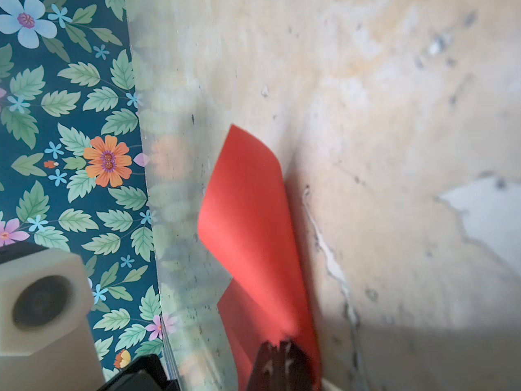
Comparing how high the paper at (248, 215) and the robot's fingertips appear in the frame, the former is higher.
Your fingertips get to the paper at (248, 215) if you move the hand 0.3 inches to the left, 1.9 inches up and 0.2 inches forward.
